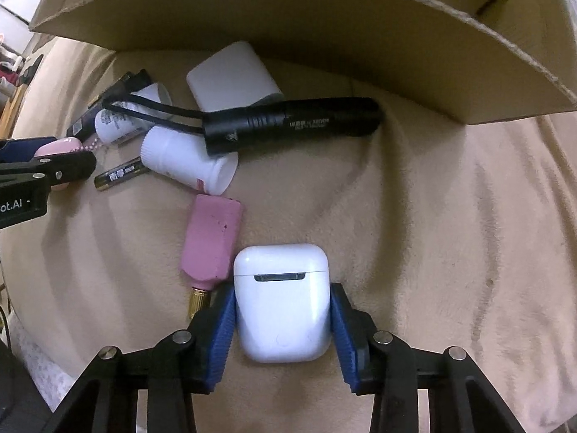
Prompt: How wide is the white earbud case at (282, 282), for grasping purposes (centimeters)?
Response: Just about 4.0 cm.

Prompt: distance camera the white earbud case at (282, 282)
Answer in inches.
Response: Estimated at 4.1 in.

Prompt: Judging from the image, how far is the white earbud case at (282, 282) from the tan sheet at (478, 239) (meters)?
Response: Approximately 0.109 m.

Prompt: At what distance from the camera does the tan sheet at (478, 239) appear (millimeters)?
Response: About 111 mm.

